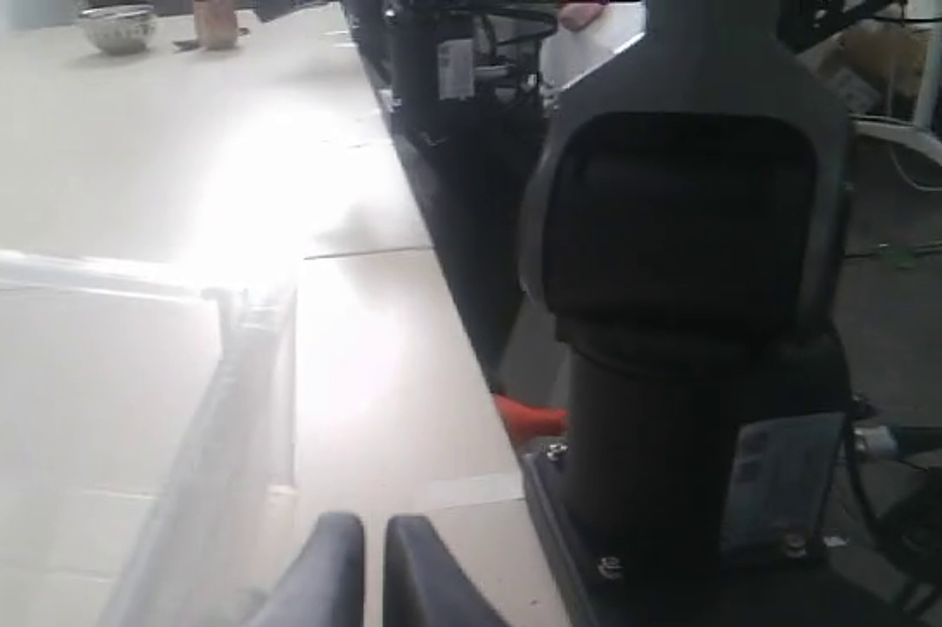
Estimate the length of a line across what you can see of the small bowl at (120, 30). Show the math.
Actual span ≈ 10.1 cm
Edges: (83, 30), (154, 30)
Span in pixels = 154 - 83 = 71 px
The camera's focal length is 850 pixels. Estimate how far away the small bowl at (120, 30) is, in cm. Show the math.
Distance = focal length × actual span / span in pixels = 850 × 10.1 / 71 = 120.9 cm
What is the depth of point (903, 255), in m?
2.19
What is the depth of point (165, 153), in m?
0.84
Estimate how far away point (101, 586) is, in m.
0.35
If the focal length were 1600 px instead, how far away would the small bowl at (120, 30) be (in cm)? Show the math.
Distance = focal length × actual span / span in pixels = 1600 × 10.1 / 71 = 227.6 cm
